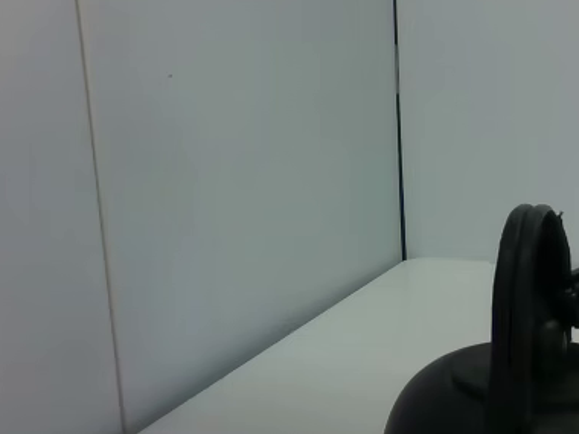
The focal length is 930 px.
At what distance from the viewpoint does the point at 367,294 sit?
791 mm

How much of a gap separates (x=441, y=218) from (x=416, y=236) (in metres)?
0.032

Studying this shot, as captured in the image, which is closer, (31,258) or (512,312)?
(512,312)

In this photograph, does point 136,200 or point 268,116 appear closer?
point 136,200

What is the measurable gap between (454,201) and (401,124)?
86 millimetres

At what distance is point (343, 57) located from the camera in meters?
0.757

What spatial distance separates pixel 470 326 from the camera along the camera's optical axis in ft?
2.295

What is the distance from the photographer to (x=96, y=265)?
532 mm

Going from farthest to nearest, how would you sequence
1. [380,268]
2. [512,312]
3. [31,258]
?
1. [380,268]
2. [31,258]
3. [512,312]

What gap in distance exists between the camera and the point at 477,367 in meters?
0.398

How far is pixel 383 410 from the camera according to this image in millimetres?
569

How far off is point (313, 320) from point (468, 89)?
0.249 m

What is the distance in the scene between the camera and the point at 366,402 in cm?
58.3

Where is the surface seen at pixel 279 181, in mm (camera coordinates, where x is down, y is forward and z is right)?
(-26, 692, -7)

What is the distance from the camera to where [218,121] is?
62.1 cm

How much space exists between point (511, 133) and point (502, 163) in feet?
0.093

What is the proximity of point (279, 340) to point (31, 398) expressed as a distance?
0.822 ft

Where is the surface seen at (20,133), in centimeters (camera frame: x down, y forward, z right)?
(-4.4, 47.5, -13.9)

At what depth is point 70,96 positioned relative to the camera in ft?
1.650

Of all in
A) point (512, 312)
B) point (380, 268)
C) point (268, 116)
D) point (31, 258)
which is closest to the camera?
point (512, 312)

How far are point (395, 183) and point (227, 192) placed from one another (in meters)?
0.262

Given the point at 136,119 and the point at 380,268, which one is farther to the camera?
the point at 380,268

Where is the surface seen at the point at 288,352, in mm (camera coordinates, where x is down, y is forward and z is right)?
(99, 674, -1)
